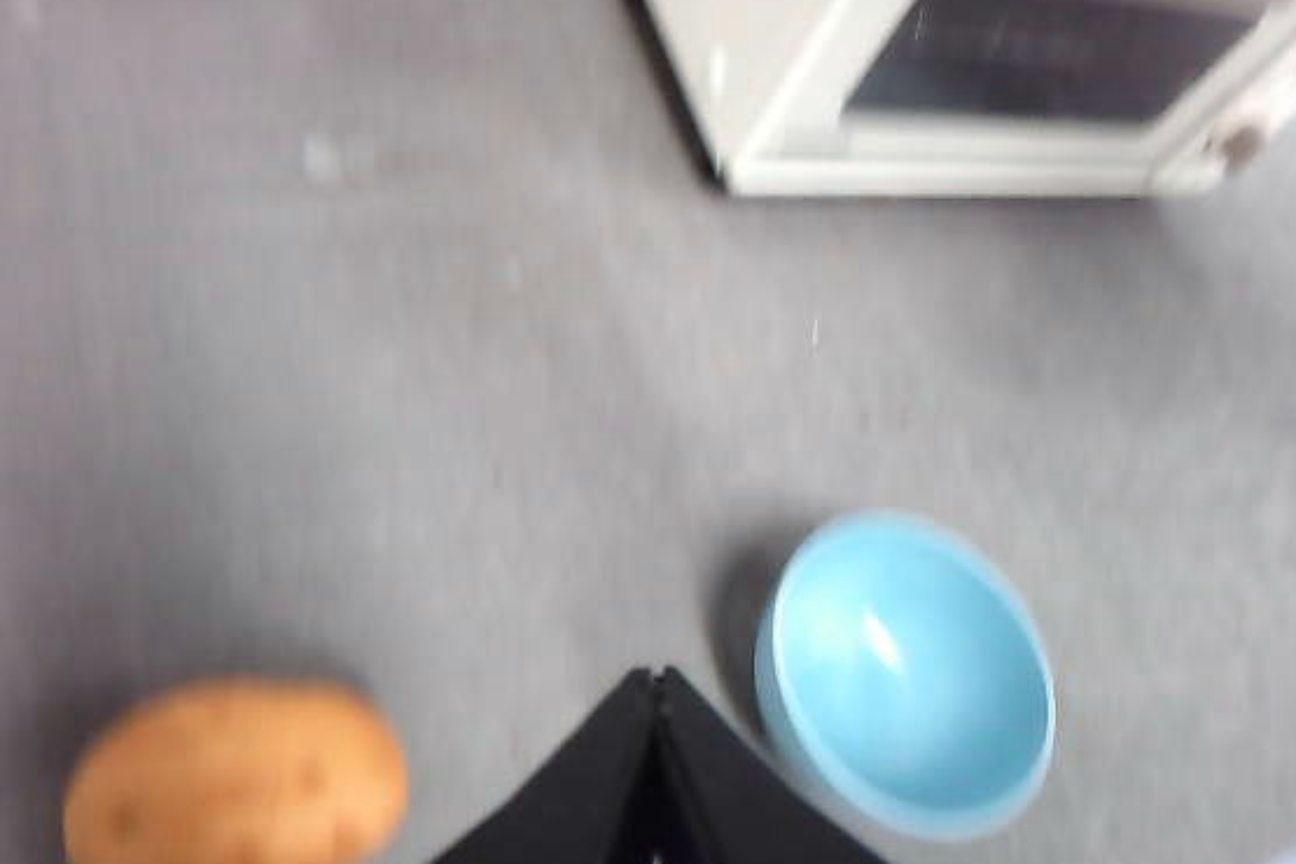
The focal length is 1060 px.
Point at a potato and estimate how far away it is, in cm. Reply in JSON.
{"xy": [234, 790], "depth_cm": 29.4}
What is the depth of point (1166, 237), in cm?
68.1
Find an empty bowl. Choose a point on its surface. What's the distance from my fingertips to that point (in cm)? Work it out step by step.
Where the fingertips would meet: at (660, 744), depth ≈ 12.3 cm
Empty bowl: at (909, 671), depth ≈ 44.9 cm
Forward = object depth - fingertip depth = 44.9 - 12.3 = 32.6 cm
Right of the fingertips ≈ 10.8 cm
Down from the fingertips ≈ 4.7 cm
Total distance = √(forward² + right² + down²) = √(32.6² + 10.8² + 4.7²) = 34.7 cm
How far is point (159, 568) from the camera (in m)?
0.371
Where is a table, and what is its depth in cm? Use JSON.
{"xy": [358, 395], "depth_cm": 42.8}
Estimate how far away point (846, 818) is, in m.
0.423
